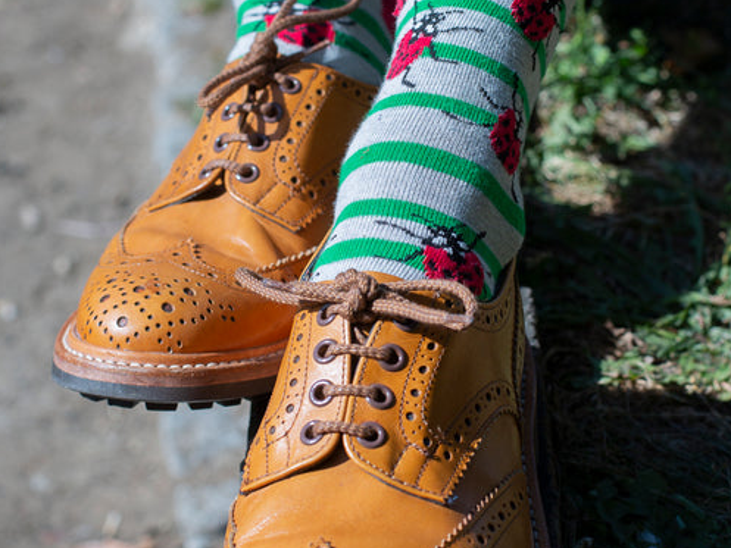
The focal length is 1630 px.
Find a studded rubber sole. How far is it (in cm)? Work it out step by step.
Pixel: (161, 373)
Edge pixels: (52, 368), (272, 382)
Span in pixels = √((272 − 52)² + (382 − 368)²) = 220 px
True span ≈ 8.8 cm
Depth = focal length × true span / span in pixels = 1630 × 8.8 / 220 = 65.2 cm
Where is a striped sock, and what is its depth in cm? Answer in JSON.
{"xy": [459, 81], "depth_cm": 63.8}
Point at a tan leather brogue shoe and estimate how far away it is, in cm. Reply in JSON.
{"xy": [375, 535], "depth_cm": 57.6}
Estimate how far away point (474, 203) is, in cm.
63.2
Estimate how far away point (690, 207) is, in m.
0.853
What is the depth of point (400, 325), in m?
0.606
